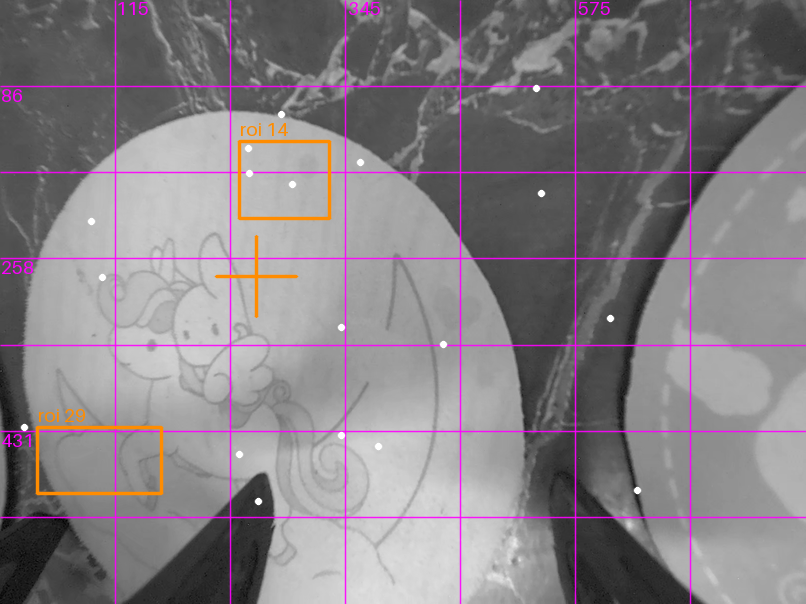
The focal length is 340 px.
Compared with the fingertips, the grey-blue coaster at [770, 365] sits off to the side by 3.4 inches right.
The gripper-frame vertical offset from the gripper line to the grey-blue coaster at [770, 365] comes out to 1.5 inches up.
